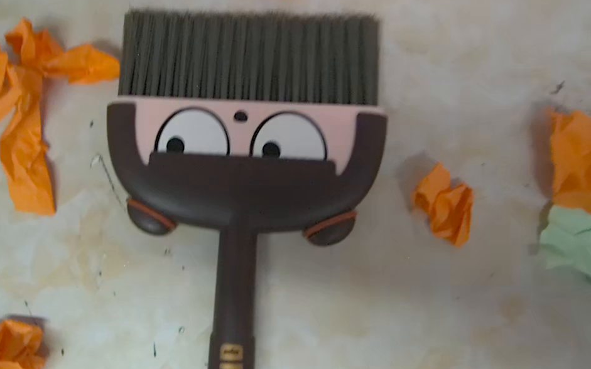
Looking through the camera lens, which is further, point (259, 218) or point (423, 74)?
point (423, 74)

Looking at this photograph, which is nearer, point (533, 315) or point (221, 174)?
point (221, 174)

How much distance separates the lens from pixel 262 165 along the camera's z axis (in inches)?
8.78

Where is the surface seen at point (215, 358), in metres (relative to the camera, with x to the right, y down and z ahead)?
(-0.041, 0.079, 0.205)

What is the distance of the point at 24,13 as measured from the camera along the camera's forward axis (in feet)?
0.778

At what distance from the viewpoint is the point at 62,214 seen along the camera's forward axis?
22.5 cm

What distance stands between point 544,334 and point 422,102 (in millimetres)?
128

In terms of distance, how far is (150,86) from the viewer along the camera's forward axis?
231mm

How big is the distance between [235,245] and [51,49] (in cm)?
15.5

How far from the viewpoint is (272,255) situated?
0.235 meters

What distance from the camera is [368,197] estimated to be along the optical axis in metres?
0.244

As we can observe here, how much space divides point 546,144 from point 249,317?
7.33 inches

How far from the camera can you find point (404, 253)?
9.49 inches

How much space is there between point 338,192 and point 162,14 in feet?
0.468

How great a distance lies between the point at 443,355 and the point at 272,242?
0.102m

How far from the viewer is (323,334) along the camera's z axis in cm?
23.1

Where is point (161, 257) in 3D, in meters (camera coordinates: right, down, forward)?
(-0.076, 0.038, 0.228)

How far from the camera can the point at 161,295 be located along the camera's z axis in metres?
0.225

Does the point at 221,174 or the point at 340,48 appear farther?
the point at 340,48

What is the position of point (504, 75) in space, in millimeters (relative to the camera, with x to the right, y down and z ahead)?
(116, -59, 260)
